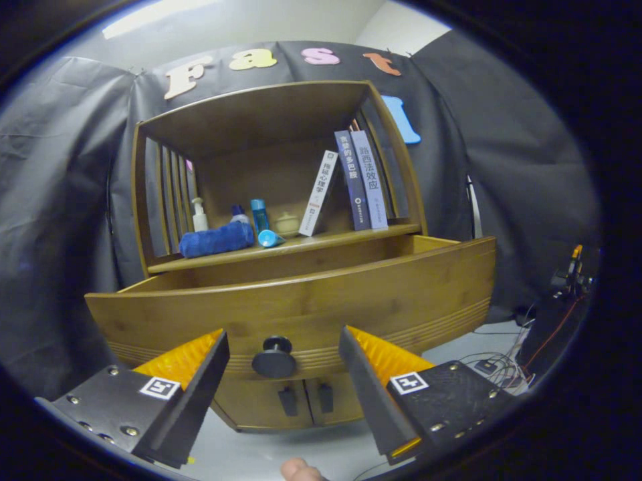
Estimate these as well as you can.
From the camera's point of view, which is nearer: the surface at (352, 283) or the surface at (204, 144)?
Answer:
The surface at (352, 283).
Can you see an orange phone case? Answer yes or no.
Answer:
No.
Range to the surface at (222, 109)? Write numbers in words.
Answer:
Three hundred eighty-six millimetres.
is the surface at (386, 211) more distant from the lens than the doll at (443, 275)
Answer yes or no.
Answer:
Doll not found.
